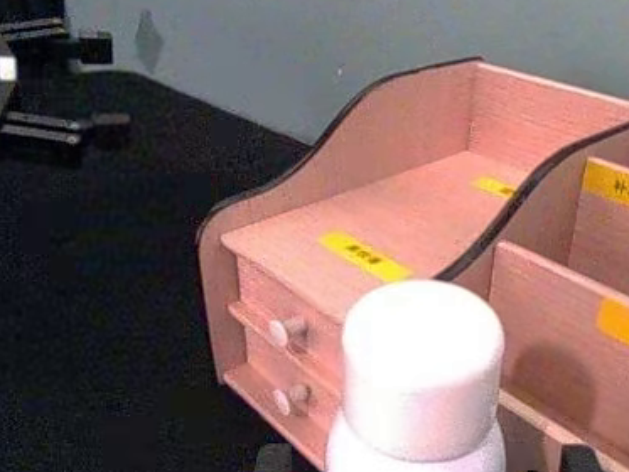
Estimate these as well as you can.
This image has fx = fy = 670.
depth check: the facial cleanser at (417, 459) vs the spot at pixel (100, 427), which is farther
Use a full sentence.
Out of the facial cleanser at (417, 459) and the spot at pixel (100, 427), the one further from the camera is the spot at pixel (100, 427).
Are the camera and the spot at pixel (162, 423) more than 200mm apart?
yes
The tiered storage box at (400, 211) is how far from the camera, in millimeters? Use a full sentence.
The distance from the camera to the tiered storage box at (400, 211) comes out to 328mm.
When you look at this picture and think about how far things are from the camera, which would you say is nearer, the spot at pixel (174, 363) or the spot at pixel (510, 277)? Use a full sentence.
Between the spot at pixel (174, 363) and the spot at pixel (510, 277), the one more in the foreground is the spot at pixel (510, 277).
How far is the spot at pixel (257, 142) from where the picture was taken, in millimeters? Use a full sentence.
From the lens, the spot at pixel (257, 142) is about 652mm away.
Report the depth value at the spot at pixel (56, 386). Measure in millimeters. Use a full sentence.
Looking through the camera, the spot at pixel (56, 386) is about 350mm away.
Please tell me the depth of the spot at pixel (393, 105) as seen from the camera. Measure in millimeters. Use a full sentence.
Measured from the camera, the spot at pixel (393, 105) is 347mm away.
